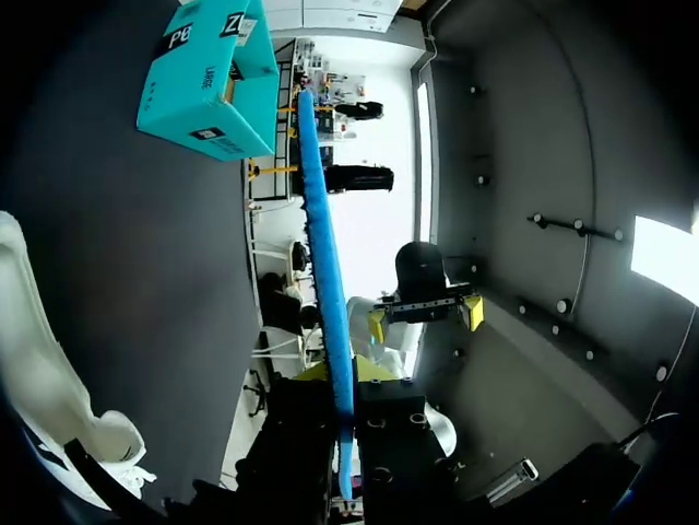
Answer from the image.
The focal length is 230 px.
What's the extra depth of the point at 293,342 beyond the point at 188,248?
My estimate is 2.93 meters.
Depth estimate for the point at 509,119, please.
Estimated at 1.88 meters.
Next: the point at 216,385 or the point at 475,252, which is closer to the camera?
I'd say the point at 216,385.
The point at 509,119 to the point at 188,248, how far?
About 3.31 meters.
